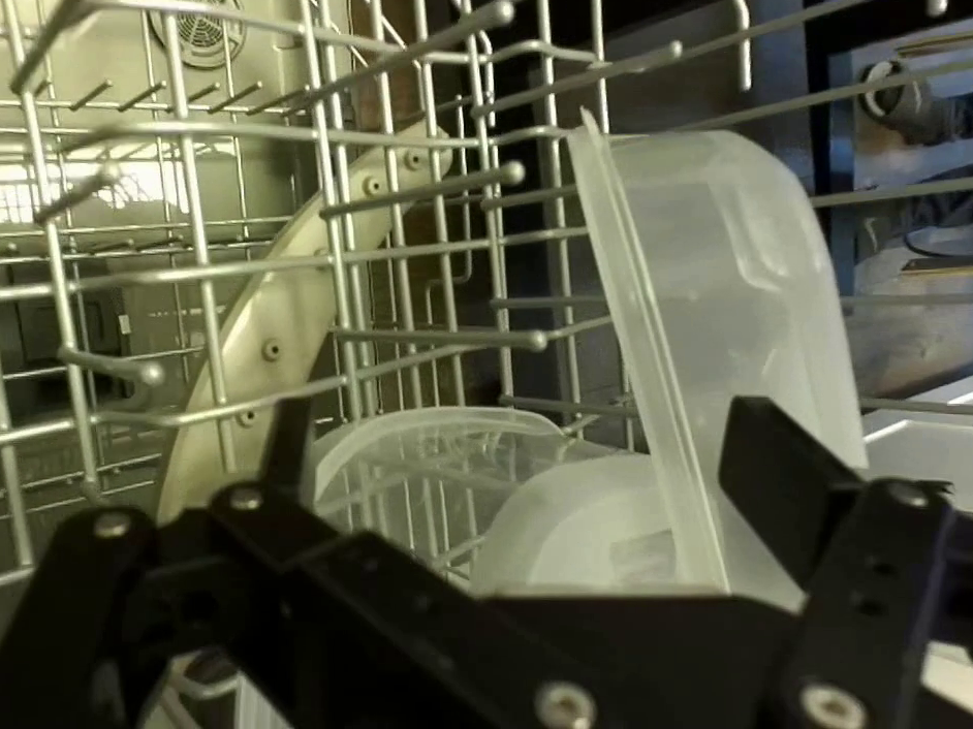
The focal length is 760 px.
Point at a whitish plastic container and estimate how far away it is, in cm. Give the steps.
Position in the image: (714, 265)
Edge pixels: (630, 375), (841, 318)
Span in the image = √((841 − 630)² + (375 − 318)²) = 219 px
Actual span ≈ 6.1 cm
Depth = focal length × actual span / span in the image = 760 × 6.1 / 219 = 21.2 cm
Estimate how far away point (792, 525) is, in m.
0.135
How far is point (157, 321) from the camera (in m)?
0.569
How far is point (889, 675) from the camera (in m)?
0.072
